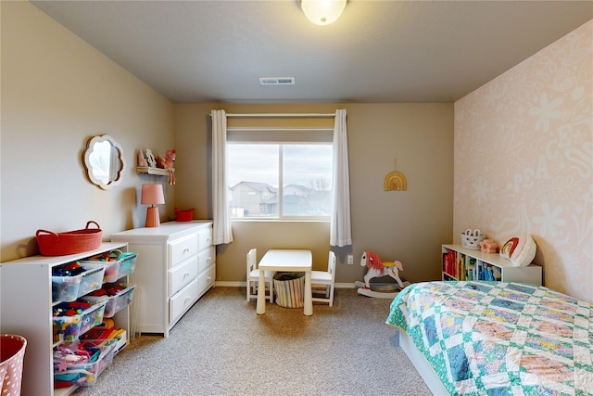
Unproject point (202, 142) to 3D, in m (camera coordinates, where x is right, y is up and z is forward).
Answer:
(-1.25, 0.74, 3.41)

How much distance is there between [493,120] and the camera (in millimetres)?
2650

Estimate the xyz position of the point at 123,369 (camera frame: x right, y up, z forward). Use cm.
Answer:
(-122, -121, 182)

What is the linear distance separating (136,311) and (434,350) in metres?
2.32

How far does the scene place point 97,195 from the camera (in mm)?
2141

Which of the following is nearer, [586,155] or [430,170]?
[586,155]

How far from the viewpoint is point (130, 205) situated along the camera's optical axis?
254cm

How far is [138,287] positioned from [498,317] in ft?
8.69

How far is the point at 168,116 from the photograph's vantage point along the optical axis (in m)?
3.25

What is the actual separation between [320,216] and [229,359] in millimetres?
1953

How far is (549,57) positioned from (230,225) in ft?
11.4

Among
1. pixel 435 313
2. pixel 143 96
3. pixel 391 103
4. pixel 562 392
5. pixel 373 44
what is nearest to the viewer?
pixel 562 392

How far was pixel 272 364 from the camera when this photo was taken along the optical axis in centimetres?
187

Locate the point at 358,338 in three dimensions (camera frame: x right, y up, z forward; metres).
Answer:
(0.53, -1.22, 2.21)

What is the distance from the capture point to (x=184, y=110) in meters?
3.40

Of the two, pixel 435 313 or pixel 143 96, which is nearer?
pixel 435 313

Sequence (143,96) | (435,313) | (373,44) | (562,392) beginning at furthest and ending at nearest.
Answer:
1. (143,96)
2. (373,44)
3. (435,313)
4. (562,392)

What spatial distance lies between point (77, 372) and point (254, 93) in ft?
9.26

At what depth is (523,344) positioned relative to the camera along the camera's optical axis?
124 cm

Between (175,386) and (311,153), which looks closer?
(175,386)

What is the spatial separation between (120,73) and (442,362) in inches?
133

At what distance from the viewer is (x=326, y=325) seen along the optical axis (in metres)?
2.44

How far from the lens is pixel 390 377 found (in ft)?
5.72
